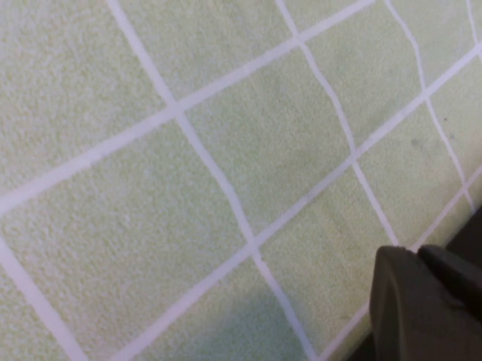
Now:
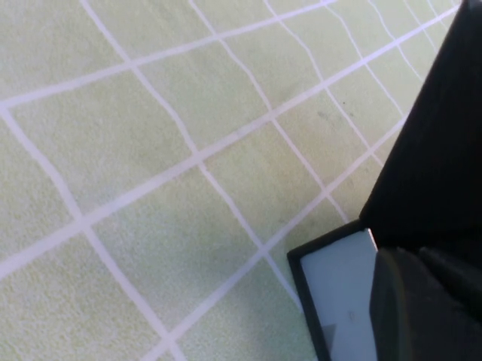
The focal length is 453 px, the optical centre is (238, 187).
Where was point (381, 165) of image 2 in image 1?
[471, 207]
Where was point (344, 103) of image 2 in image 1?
[445, 120]
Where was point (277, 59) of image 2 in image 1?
[373, 64]
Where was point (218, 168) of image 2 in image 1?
[277, 256]
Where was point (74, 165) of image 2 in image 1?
[85, 297]
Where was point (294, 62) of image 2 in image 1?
[394, 65]
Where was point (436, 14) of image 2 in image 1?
out of view
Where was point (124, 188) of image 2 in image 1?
[152, 315]
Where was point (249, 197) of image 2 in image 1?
[310, 290]
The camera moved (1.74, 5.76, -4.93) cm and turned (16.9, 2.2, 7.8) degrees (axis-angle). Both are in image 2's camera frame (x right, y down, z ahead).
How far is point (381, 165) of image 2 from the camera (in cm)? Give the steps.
Same point in image 1: (471, 207)
Lens distortion: small
Without the rotation = (471, 207) rotated by (-16.9, -2.2, -7.8) degrees = (470, 312)
Shift in y = 312 - 165 = 147 px
Pixels from centre = 312 - 187 = 125 px
Depth = (focal length * move down - pixels from centre * move ahead) / shift = (453 * 5.76 - 125 * (-4.93)) / 147 = (2609.28 - (-616.25)) / 147 = 3225.53 / 147 = 21.9 cm
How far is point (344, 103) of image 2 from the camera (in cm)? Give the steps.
Same point in image 1: (445, 120)
Lens distortion: small
Without the rotation = (445, 120) rotated by (-16.9, -2.2, -7.8) degrees = (421, 228)
Shift in y = 228 - 103 = 125 px
Pixels from centre = 228 - 187 = 41 px
Depth = (focal length * move down - pixels from centre * move ahead) / shift = (453 * 5.76 - 41 * (-4.93)) / 125 = (2609.28 - (-202.13)) / 125 = 2811.41 / 125 = 22.5 cm
